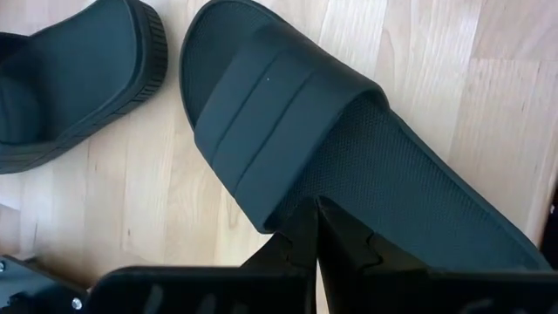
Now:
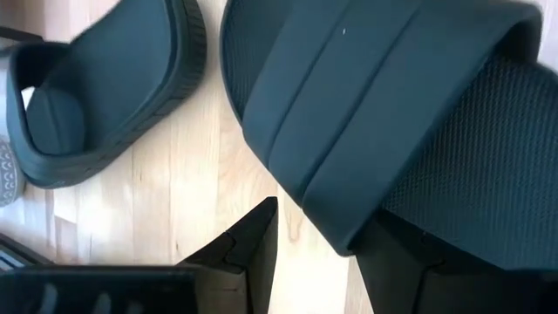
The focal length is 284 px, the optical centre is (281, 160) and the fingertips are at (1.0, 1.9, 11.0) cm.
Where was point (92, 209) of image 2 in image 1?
[40, 197]
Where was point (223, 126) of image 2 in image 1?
[178, 129]
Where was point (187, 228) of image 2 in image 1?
[139, 216]
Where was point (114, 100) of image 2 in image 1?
[75, 97]
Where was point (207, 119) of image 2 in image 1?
[164, 120]
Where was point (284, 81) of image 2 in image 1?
[226, 108]
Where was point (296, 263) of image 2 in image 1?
[234, 245]
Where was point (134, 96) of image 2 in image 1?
[96, 95]
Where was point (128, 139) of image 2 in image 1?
[86, 132]
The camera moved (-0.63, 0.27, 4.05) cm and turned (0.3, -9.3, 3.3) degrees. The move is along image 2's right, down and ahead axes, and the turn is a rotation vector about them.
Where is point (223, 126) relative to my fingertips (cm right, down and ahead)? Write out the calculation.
Same point in image 1: (178, 129)
Lens distortion: small
Without the rotation = (178, 129) rotated by (-0.3, 9.3, -3.3) degrees = (226, 136)
Parallax in y = 136 - 126 = 10 px
Pixels from centre = 136 - 160 = -24 px
Depth = (focal length × move down - pixels from centre × move ahead) / parallax = (284 × 0.27 - (-24) × 4.05) / 10 = (76.68 - (-97.2)) / 10 = 173.88 / 10 = 17.4 cm
Right of the camera = (x - centre x) × depth / focal length = (223 - 281) × 17.4 / 284 = -3.6 cm
Down from the camera = (y - centre y) × depth / focal length = (126 - 160) × 17.4 / 284 = -2.1 cm
From the fingertips = (right, down, depth) - fingertips = (-3.6, -2.1, 17.4) - (1.0, 1.9, 11.0) = (-4.6, -4.0, 6.4) cm
Between the fingers? no
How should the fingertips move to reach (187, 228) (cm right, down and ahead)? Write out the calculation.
Same point in image 1: (139, 216)
Lens distortion: small, but there's too little parallax to triangulate reliably
Depth ≈ 20.7 cm
Right of the camera = (x - centre x) × depth / focal length = (187 - 281) × 20.7 / 284 = -6.9 cm
Down from the camera = (y - centre y) × depth / focal length = (228 - 160) × 20.7 / 284 = 5.0 cm
From the fingertips = (right, down, depth) - fingertips = (-6.9, 5.0, 20.7) - (1.0, 1.9, 11.0) = (-7.9, 3.1, 9.7) cm
Between the fingers? no
